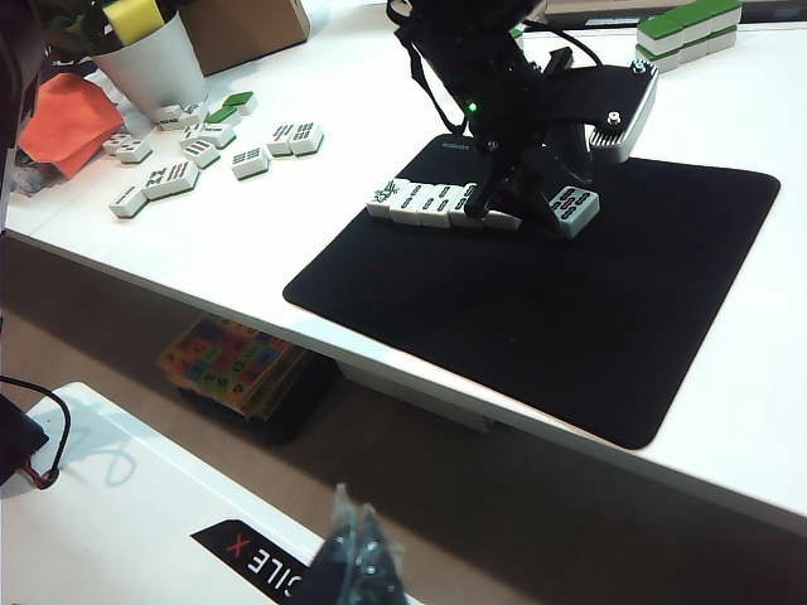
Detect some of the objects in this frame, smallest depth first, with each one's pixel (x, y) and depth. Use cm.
- black mat: [598, 332], 42.7 cm
- white plant pot: [160, 69], 91.9 cm
- cardboard box: [225, 34], 103.7 cm

